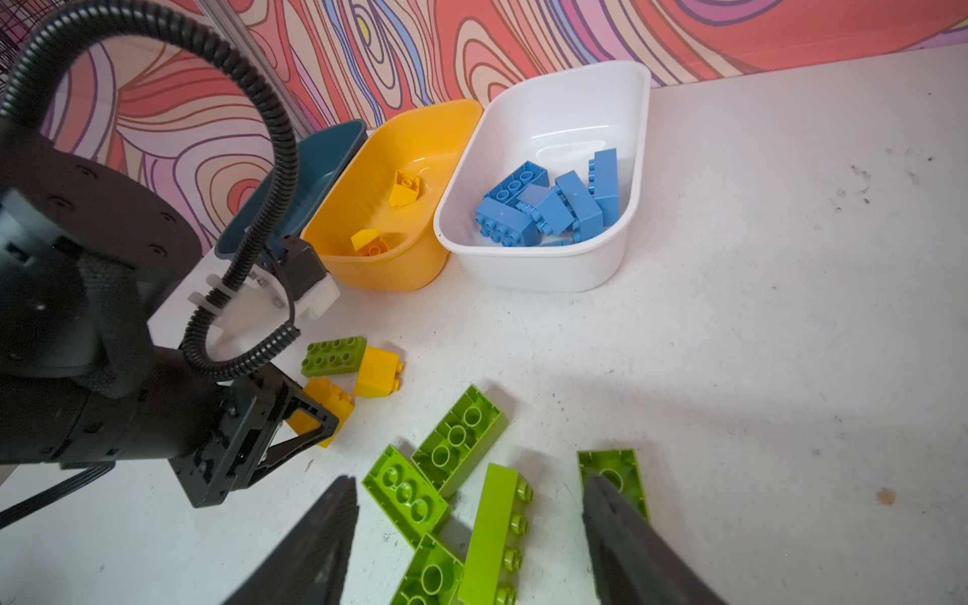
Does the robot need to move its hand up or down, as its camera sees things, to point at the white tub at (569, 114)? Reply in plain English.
Looks like up.
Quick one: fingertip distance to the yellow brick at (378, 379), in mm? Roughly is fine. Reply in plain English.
I'd put it at 201mm.
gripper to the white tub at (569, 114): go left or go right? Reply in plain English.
Right!
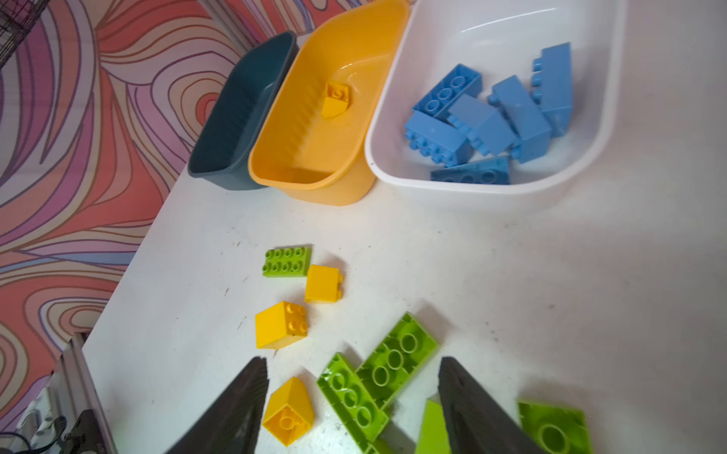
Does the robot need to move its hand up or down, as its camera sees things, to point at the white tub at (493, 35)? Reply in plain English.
Looks like up.
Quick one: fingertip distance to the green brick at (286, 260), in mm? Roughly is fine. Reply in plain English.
I'd put it at 222mm.
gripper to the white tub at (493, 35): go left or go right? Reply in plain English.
Right!
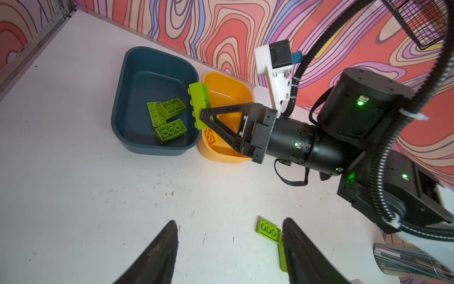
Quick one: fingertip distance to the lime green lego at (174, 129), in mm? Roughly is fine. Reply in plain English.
I'd put it at 311mm.
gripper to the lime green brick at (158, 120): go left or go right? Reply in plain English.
Left!
